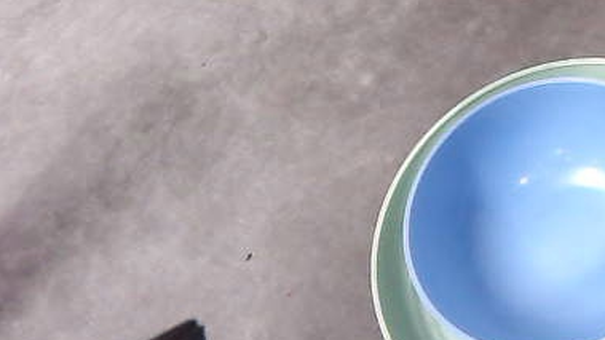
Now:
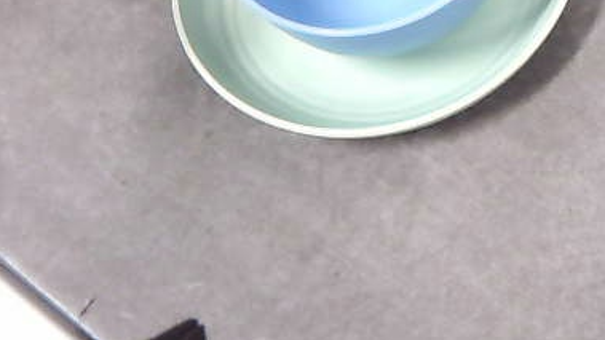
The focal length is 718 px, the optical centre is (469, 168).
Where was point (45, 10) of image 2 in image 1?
[132, 268]
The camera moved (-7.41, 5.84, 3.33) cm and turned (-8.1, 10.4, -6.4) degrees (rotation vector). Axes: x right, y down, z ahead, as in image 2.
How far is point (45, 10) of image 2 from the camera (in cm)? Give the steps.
Match in image 1: (132, 268)
Lens distortion: small
Without the rotation = (132, 268) rotated by (8.1, -10.4, 6.4) degrees = (-45, 121)
Shift in y = 121 - 10 = 111 px
Pixels from centre = 121 - 168 = -47 px
Depth = (focal length * move down - pixels from centre * move ahead) / shift = (718 * 5.84 - (-47) * 3.33) / 111 = (4193.12 - (-156.51)) / 111 = 4349.63 / 111 = 39.2 cm
